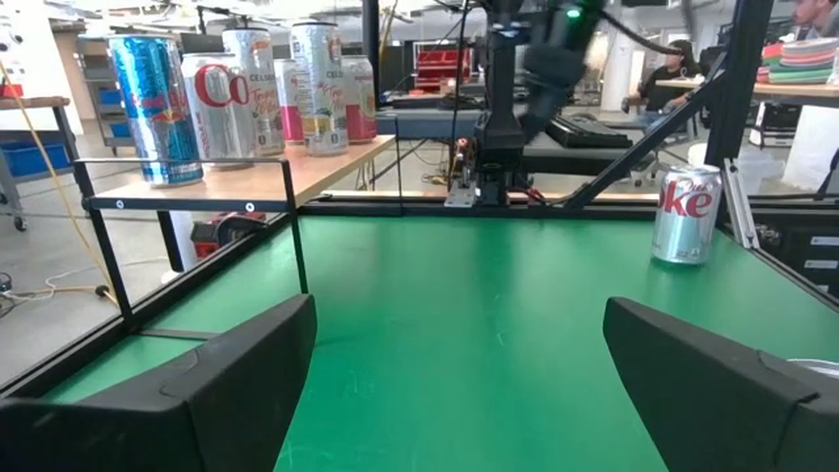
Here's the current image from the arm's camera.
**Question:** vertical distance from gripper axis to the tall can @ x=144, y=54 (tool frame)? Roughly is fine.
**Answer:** Up: 0.08 meters.

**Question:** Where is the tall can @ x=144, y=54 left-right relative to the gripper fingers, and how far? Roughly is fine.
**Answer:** Left: 0.25 meters.

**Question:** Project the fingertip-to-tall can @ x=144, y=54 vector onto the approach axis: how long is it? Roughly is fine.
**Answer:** 0.30 meters.

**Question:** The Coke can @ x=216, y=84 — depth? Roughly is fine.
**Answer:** 0.44 meters.

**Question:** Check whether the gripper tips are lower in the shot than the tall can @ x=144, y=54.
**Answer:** Yes.

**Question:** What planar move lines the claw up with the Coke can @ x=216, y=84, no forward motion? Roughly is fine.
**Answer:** Left: 0.23 meters; up: 0.06 meters.

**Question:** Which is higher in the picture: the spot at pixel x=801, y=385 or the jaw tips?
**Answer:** The jaw tips.

